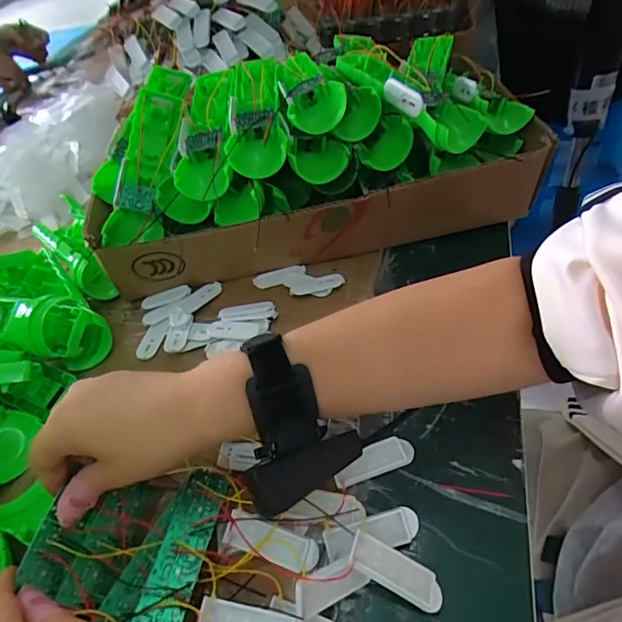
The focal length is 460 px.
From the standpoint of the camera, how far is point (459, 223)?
0.436 metres

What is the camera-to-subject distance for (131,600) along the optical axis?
25.3 cm

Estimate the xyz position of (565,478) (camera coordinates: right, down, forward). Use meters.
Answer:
(0.243, 0.160, 0.435)

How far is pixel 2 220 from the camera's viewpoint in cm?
63.0

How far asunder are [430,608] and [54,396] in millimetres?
326

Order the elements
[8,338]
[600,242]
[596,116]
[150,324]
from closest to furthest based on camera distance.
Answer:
1. [600,242]
2. [8,338]
3. [150,324]
4. [596,116]

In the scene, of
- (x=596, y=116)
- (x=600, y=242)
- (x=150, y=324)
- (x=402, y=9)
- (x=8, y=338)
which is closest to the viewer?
(x=600, y=242)

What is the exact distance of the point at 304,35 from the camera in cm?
63.9

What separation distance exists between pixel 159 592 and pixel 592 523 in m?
0.365

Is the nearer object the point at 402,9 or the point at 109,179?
the point at 109,179

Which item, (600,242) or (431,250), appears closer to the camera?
(600,242)

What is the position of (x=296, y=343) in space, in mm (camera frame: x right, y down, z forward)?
(-8, 19, 262)

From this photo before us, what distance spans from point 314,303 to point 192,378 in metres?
0.174

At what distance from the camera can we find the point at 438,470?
307 mm

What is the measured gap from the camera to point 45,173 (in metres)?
0.606

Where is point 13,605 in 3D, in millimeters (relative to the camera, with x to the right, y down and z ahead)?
(-145, 144, 223)

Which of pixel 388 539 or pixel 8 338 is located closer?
pixel 388 539

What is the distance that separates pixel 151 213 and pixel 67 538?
0.275m

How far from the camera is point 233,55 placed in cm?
55.9

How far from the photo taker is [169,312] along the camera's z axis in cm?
42.7

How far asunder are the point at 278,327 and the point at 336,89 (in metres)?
0.215

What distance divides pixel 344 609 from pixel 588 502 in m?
0.276

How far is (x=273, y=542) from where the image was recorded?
0.922ft
